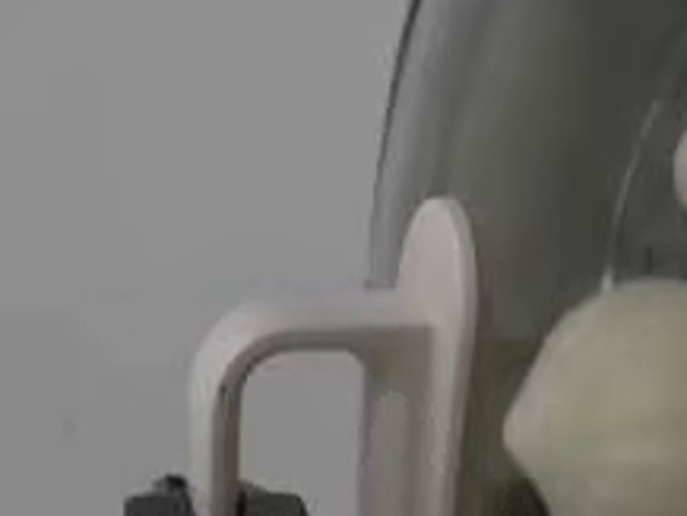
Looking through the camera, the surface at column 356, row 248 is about 52.3 centimetres away.
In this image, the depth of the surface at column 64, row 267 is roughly 49.3 centimetres.
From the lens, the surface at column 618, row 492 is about 27.4 centimetres away.
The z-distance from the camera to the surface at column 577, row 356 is 28.8 centimetres.
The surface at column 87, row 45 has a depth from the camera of 47.9 centimetres.
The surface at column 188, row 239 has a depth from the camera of 50.4 centimetres.
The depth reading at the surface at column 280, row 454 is 53.3 centimetres.
